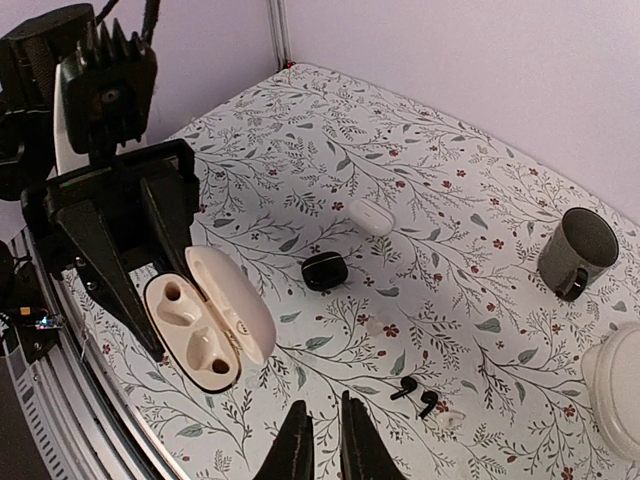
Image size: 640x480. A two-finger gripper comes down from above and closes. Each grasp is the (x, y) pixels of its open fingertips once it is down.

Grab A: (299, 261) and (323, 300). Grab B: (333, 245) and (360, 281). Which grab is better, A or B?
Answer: A

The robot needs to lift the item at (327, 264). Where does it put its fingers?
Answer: [[295, 281], [350, 262]]

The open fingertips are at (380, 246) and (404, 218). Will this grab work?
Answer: No

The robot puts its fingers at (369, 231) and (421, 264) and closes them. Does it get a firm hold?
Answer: No

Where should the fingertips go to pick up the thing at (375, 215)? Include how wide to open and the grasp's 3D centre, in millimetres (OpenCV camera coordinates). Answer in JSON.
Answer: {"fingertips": [[365, 247], [373, 197]], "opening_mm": 89, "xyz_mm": [66, -24, 460]}

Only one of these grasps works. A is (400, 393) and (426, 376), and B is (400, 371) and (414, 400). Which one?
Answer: B

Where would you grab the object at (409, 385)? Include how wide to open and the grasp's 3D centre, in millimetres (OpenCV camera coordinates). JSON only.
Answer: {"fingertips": [[396, 365], [415, 408]], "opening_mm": 53, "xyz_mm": [90, 157, 330]}

